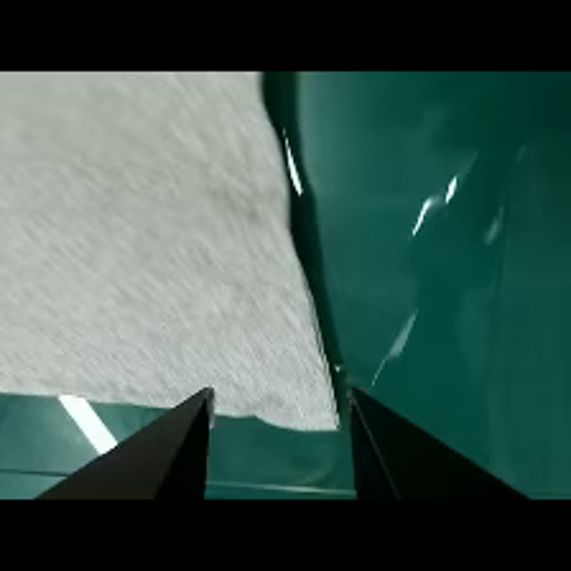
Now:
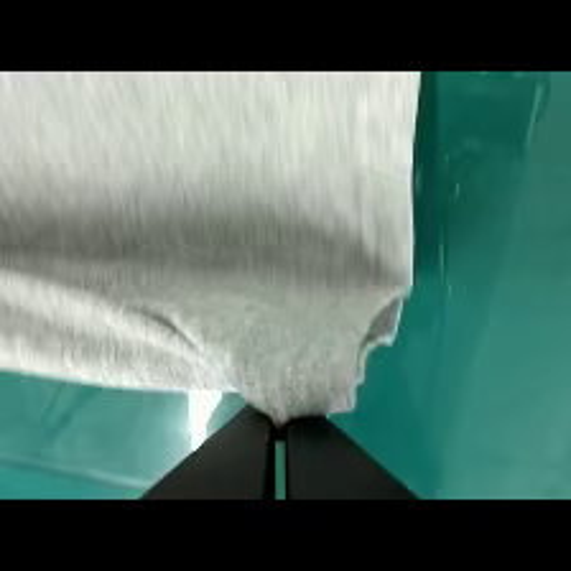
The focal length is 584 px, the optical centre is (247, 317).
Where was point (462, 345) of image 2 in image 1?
[393, 330]
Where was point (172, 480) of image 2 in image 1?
on the gripper
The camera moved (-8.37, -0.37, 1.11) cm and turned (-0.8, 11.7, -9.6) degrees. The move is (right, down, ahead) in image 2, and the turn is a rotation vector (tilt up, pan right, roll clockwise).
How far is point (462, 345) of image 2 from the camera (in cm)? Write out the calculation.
Same point in image 1: (393, 330)
Lens distortion: small
Without the rotation = (393, 330) rotated by (0.8, -11.7, 9.6) degrees = (268, 335)
Disparity in x = 268 - 462 = -194 px
Pixels from centre = 268 - 247 = 21 px
Depth = (focal length * move right - pixels from centre * move ahead) / disparity = (584 * (-8.37) - 21 * 1.11) / (-194) = (-4888.08 - 23.31) / (-194) = -4911.39 / (-194) = 25.3 cm
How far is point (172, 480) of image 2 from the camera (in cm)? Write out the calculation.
Same point in image 1: it moves with the camera, so can't triangulate
Estimated depth: about 11.1 cm
